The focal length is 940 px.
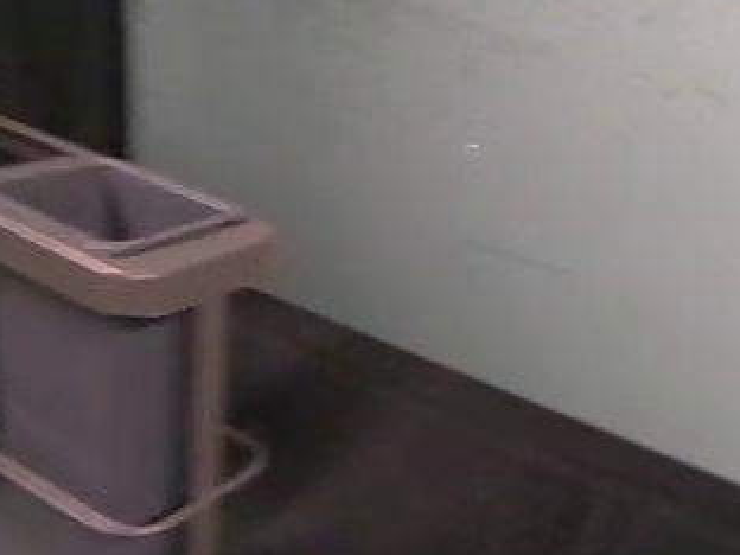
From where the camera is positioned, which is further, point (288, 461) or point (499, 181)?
point (499, 181)

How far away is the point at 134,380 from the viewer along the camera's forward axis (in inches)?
10.45

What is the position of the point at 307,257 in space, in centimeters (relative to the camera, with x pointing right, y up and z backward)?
(-6.4, 2.1, -99.0)

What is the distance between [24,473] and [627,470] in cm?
29.1

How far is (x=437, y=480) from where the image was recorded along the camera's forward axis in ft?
1.475

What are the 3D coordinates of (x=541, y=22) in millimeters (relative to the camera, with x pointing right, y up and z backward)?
(144, 213, -769)

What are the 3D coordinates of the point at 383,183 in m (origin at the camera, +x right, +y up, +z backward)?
(0.014, 0.091, -0.908)

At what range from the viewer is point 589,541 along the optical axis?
0.416 meters

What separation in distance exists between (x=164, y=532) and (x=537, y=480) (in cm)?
21.0

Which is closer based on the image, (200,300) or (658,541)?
(200,300)

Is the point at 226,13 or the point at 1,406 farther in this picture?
the point at 226,13

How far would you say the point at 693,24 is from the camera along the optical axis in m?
0.700

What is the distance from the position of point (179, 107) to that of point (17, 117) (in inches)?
6.76

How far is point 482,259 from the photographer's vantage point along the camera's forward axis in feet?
2.860

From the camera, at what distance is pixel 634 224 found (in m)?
0.776

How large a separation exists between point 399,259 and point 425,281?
34mm

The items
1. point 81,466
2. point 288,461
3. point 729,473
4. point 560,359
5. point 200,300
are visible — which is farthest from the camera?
point 560,359

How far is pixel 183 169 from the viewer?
1.051 meters

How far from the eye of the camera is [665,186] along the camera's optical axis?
0.751 metres

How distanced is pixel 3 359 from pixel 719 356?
626 mm

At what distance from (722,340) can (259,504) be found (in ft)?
1.587

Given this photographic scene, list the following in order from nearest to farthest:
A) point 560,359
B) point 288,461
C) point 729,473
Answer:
point 288,461 → point 729,473 → point 560,359

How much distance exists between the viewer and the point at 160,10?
100.1 centimetres
